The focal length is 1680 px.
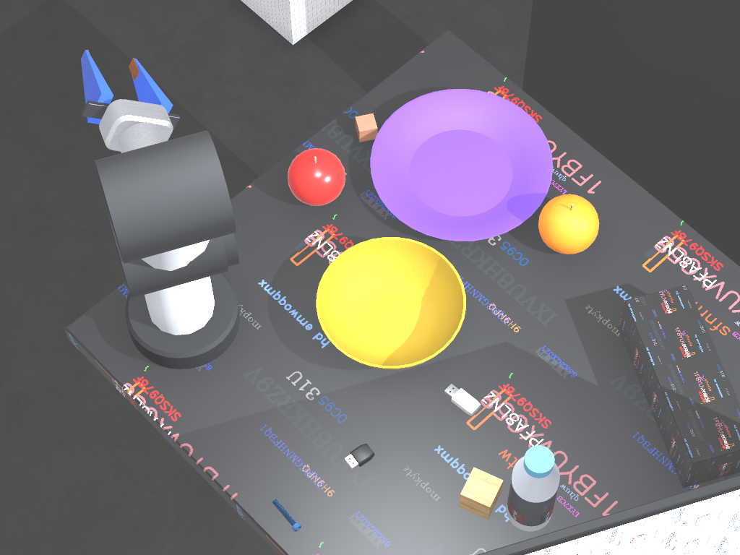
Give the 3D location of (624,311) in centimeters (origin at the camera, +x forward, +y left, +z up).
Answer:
(185.3, -28.0, -3.8)

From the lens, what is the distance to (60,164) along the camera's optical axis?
2.824 m

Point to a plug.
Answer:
(360, 456)

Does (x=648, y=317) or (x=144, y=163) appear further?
(x=648, y=317)

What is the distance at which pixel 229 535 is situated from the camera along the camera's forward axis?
249.5 cm

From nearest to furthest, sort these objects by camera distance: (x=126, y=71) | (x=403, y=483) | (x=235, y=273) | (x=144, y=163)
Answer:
(x=144, y=163), (x=403, y=483), (x=235, y=273), (x=126, y=71)

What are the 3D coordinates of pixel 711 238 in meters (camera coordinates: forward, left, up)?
(2.300, -0.466, 0.054)

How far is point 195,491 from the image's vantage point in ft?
8.302

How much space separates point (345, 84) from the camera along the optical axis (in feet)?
9.519

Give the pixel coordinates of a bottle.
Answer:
(533,489)

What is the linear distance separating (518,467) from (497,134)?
48.6 cm

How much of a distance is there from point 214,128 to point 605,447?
1.235 metres

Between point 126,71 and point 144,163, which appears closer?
point 144,163

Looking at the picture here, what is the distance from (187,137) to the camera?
4.933 ft

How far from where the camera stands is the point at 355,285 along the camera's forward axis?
75.33 inches

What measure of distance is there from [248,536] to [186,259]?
35.62 inches

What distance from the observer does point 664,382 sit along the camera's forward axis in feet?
5.879

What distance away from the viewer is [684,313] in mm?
1833

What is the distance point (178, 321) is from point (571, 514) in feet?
1.546
